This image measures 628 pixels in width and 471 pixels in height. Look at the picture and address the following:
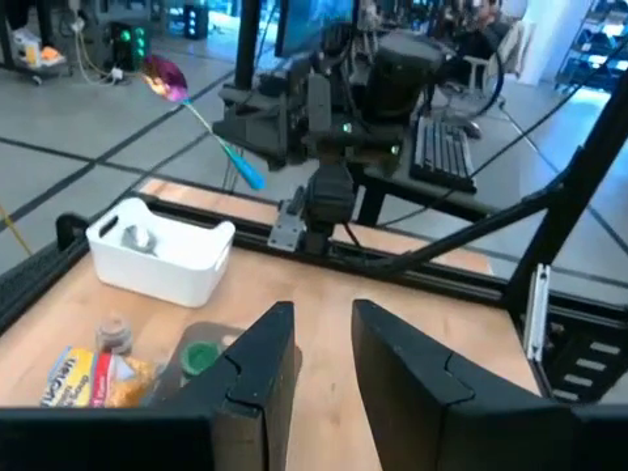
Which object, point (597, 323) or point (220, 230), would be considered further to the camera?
point (597, 323)

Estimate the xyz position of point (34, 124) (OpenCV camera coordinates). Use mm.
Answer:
(-2087, -827, 2996)

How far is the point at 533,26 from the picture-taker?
202.38 inches

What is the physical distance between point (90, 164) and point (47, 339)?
8.342 ft

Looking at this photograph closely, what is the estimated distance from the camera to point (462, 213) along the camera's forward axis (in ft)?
3.218

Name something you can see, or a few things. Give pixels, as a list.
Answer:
- thin iridescent spoon [162,79]

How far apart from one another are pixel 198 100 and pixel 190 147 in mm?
1132

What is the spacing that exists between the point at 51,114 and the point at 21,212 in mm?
1460

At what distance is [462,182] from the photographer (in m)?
0.981

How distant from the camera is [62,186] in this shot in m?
2.416

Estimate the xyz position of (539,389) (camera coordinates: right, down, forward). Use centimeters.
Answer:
(32.0, 21.9, 62.5)

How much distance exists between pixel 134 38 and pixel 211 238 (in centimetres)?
454.6

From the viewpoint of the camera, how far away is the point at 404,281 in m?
0.765

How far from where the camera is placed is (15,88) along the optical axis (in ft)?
11.474

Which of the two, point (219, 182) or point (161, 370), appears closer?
point (161, 370)

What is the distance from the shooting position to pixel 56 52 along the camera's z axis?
3834mm

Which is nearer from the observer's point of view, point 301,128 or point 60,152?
point 301,128

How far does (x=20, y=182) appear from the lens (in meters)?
2.369
